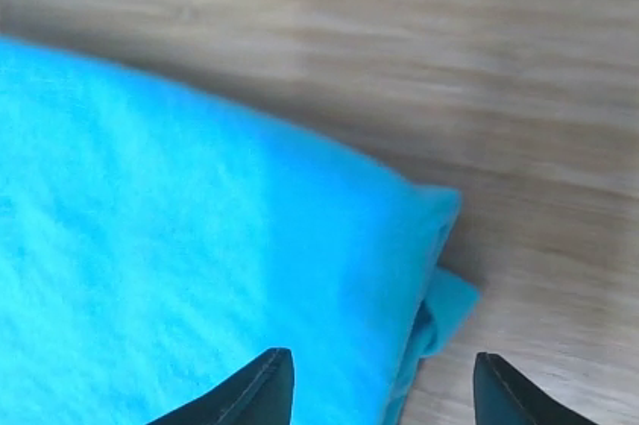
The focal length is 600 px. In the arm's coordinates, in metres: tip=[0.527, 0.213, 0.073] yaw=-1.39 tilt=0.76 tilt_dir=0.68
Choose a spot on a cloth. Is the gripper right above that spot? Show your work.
Cloth: pixel (137, 231)
Where the gripper would land: (425, 327)
Error right in the image: about -0.105 m
Error up in the image: about 0.023 m
Image right, in the arm's axes = (cos(yaw), sin(yaw)) = (cos(-1.39), sin(-1.39)) = (0.180, -0.984)
Image up, in the arm's axes = (-sin(yaw), cos(yaw)) = (0.984, 0.180)
Move = error right * image right + error up * image up = -0.105 * (0.180, -0.984) + 0.023 * (0.984, 0.180) = (0.004, 0.107) m
Target = tip + move = (0.527, 0.213) + (0.004, 0.107) = (0.531, 0.320) m
Distance to move = sqrt(0.004^2 + 0.107^2) = 0.107 m
Lined up (within 0.02 m)? 0.107 >= 0.02, so no
